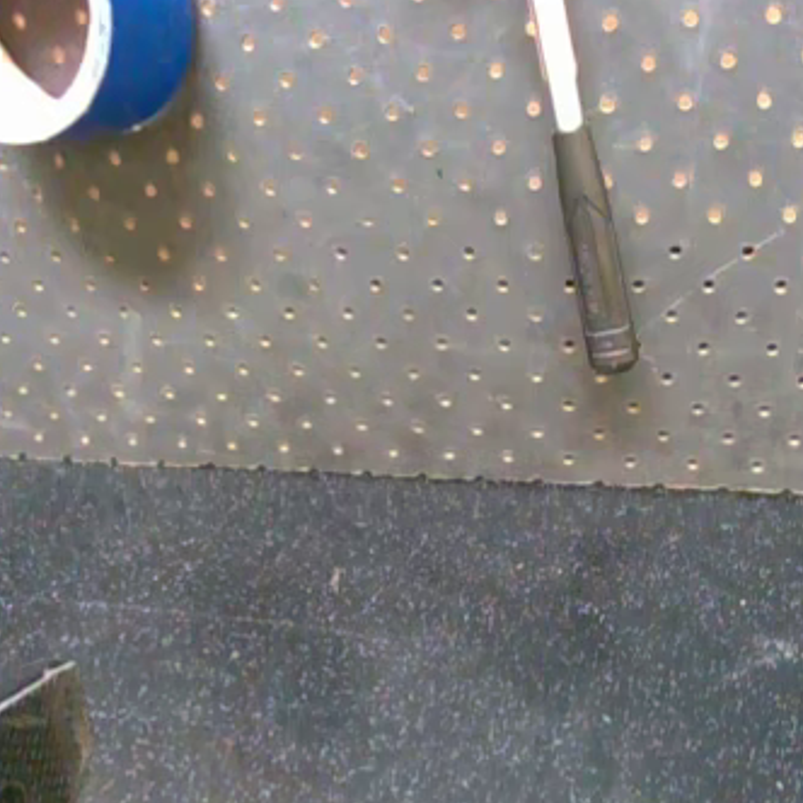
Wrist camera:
Prompt: In gripper-forward terms, how far away is the tape roll from the tips in centimeters? Round it.
Response: roughly 25 cm

Prompt: What lateral offset do the fingertips have to make up to be aligned with the tape roll in centimeters? Round it.
Response: 17 cm to the left

Prompt: Tell me the up/down offset of the tape roll relative to the end effector's line of sight in the wrist image. (Unit: centimeters) Round it.
Response: 5 cm up

